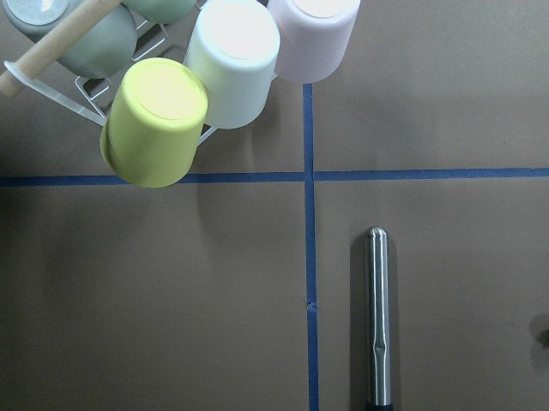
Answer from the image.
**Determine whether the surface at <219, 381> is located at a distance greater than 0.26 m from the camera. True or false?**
True

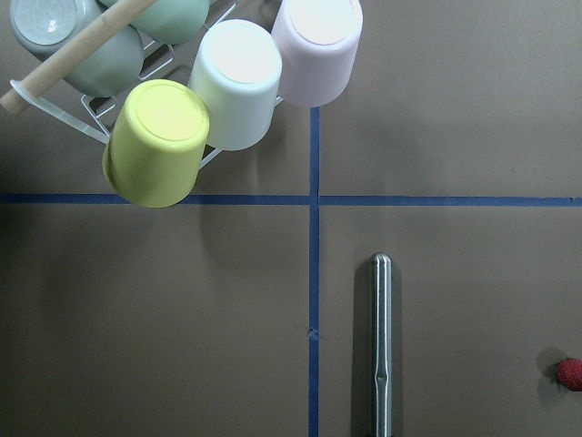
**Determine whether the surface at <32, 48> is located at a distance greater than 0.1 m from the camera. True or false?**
True

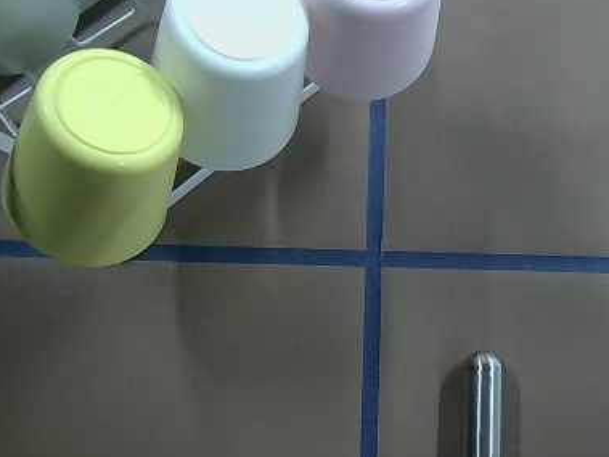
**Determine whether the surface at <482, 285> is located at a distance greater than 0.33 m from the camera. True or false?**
True

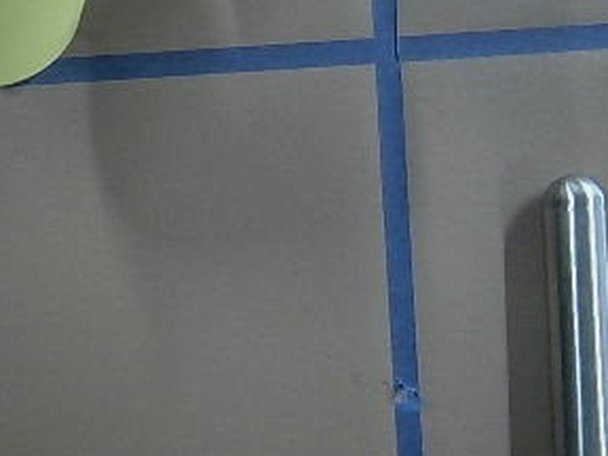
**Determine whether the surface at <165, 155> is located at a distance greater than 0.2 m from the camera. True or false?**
True

